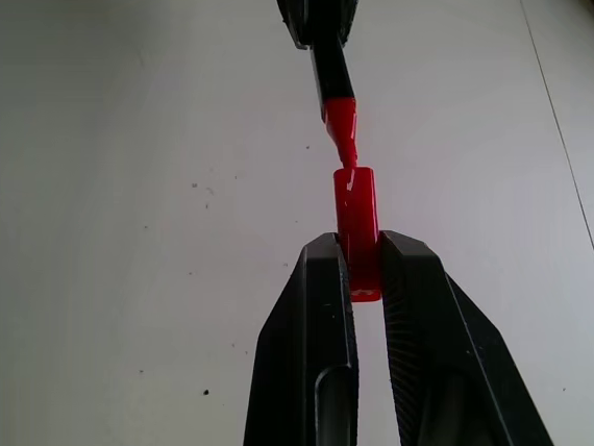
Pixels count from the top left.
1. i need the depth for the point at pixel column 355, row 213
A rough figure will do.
101 millimetres
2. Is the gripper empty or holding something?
The gripper is holding something between its jaws.
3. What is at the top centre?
It is a slim dark object with a tapered red end.
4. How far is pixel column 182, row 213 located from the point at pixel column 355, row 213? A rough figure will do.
132 millimetres
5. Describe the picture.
Black gripper jaws hold a red piece that meets the red end of a slim dark object, against a pale, speckled surface.
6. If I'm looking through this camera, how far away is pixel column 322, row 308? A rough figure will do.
67 millimetres
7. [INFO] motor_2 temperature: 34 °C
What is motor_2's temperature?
34 °C
